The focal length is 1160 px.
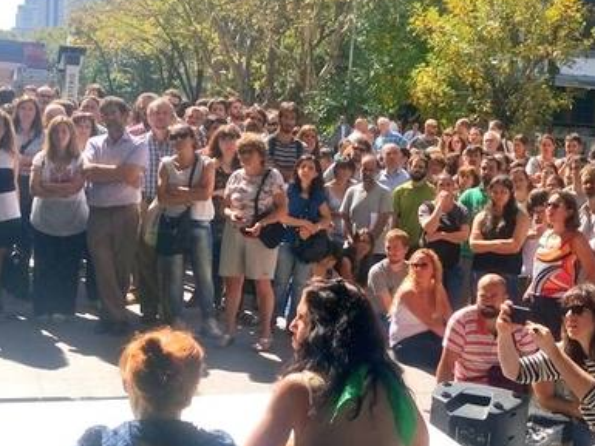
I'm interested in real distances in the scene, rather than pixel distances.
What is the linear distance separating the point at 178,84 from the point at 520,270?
1574 inches

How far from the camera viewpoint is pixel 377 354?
3801 millimetres

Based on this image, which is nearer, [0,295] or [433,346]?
[433,346]

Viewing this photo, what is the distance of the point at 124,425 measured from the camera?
3.36 metres

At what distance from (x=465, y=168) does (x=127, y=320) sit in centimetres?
326

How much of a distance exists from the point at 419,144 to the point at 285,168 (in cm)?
415

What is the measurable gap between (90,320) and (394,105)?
16397 millimetres

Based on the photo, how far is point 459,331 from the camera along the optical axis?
6157 mm

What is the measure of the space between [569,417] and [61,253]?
473 centimetres

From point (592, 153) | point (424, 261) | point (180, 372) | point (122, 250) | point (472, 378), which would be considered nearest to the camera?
point (180, 372)

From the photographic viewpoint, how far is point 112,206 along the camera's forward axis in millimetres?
8881

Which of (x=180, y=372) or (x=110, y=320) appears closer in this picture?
(x=180, y=372)

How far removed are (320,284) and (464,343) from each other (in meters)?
2.33

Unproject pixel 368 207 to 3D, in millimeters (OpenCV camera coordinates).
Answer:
(594, -128, 9694)

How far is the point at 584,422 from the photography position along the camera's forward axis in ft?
17.5

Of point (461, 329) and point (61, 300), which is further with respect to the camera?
point (61, 300)

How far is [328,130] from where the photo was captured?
79.7 ft

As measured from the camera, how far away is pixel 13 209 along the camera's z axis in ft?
29.7

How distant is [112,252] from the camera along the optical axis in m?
8.93

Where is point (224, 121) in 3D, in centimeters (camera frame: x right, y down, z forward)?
(-74, -105, 1211)

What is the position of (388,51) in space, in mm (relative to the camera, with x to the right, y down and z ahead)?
(1985, -3720, 25322)

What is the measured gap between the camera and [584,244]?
7651 millimetres

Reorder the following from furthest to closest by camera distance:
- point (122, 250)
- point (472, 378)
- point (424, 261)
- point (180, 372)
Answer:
point (122, 250)
point (424, 261)
point (472, 378)
point (180, 372)
